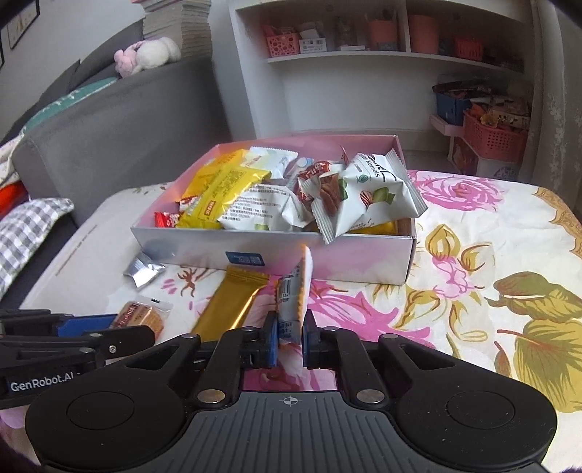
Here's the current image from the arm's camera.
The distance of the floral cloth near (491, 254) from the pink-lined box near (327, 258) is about fifteen centimetres.
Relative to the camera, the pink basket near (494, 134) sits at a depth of fifty-seven centimetres.
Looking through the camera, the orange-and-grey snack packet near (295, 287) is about twelve centimetres away.
